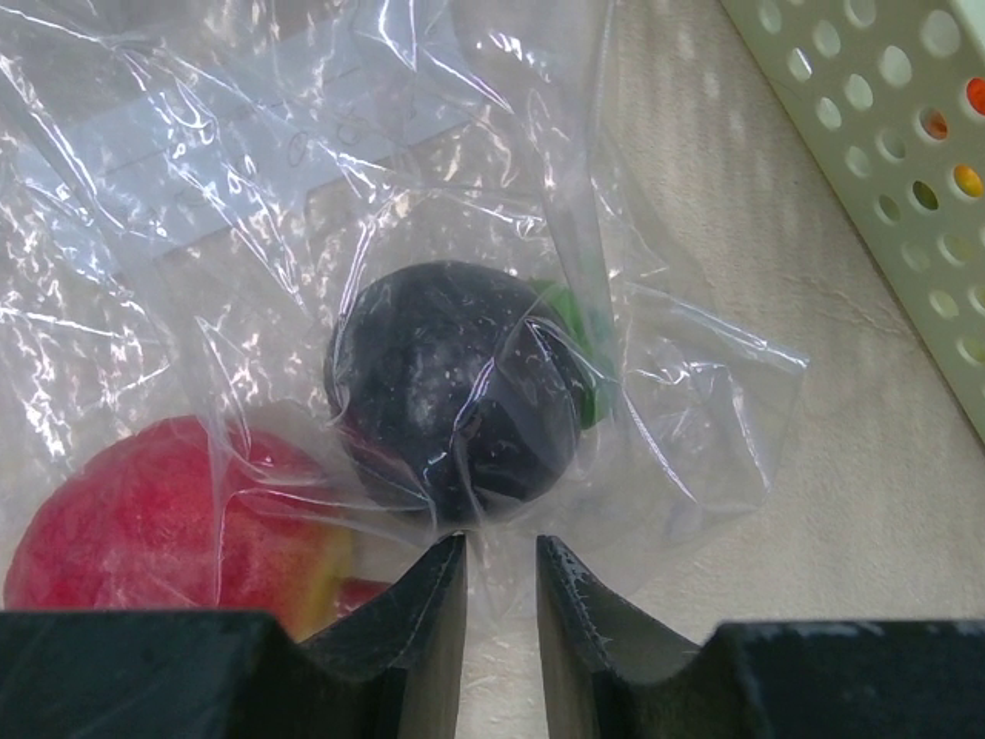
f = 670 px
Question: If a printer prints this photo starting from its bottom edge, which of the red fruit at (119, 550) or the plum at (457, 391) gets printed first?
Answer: the red fruit

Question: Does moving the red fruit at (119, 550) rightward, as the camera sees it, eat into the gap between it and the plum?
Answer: yes

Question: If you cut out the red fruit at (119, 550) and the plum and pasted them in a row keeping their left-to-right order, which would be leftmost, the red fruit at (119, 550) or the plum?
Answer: the red fruit

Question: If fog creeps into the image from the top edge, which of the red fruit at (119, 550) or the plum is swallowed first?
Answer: the plum

